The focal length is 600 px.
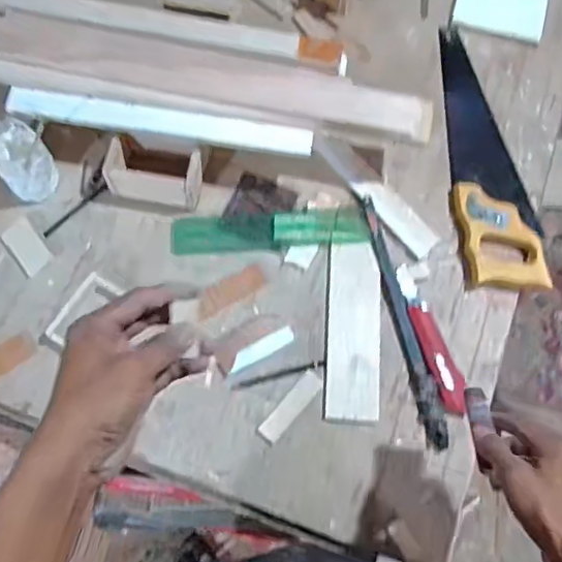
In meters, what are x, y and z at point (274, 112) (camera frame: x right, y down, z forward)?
(-0.008, -0.208, 0.737)

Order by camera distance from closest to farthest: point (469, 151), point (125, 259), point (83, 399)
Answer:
point (83, 399) < point (125, 259) < point (469, 151)

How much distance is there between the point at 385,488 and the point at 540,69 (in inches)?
25.12

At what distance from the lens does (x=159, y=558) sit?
4.287 feet

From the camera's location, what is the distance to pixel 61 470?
1.153ft

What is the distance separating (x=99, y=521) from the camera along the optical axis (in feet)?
2.604

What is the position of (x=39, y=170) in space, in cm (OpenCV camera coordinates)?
(-29.0, -13.2, 71.8)

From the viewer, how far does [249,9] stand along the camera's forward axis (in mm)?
892

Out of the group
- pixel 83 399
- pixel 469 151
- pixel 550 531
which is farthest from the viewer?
pixel 469 151

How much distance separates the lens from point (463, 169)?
2.700 feet

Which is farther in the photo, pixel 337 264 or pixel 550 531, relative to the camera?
pixel 337 264

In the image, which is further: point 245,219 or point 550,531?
point 245,219

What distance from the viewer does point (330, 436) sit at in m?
0.686

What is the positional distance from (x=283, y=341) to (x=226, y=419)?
11.3cm

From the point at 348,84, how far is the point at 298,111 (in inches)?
2.69

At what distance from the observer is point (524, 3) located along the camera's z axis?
0.925 metres

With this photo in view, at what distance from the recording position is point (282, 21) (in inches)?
35.33

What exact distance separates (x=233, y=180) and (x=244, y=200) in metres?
0.050

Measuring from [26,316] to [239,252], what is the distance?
26.8 centimetres

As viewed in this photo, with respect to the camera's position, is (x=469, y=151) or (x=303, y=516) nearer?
(x=303, y=516)

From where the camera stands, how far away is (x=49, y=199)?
0.759 metres

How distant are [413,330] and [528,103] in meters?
0.393

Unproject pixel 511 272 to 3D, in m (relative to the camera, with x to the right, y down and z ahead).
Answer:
(0.290, -0.011, 0.758)
